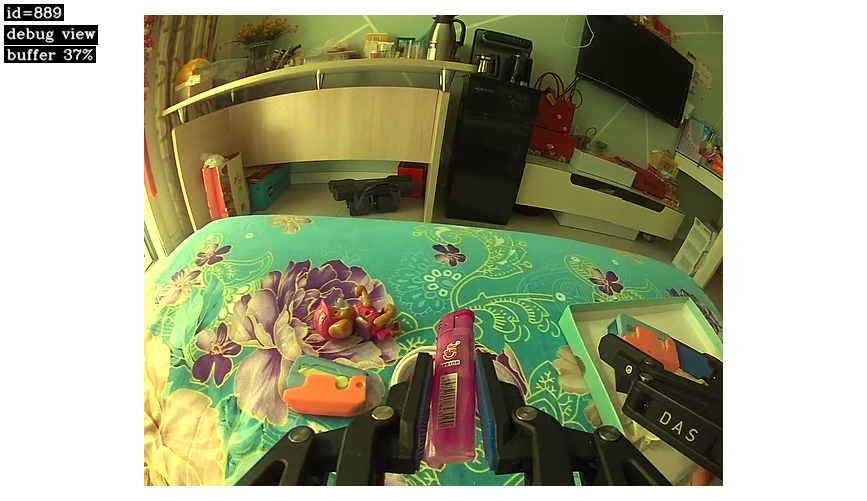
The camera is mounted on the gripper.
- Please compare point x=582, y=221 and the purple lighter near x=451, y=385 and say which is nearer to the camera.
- The purple lighter near x=451, y=385
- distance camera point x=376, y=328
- Roughly 24.7 cm
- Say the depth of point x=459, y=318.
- Roughly 13.7 cm
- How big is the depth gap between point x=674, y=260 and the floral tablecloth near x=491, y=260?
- Roughly 100.4 cm
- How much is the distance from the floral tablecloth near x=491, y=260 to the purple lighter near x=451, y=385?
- Roughly 27.9 cm
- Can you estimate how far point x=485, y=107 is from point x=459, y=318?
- Roughly 114.8 cm
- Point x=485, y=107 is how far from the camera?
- Roughly 105.7 cm
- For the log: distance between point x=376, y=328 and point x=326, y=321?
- Roughly 4.8 cm
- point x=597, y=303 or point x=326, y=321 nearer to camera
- Point x=326, y=321
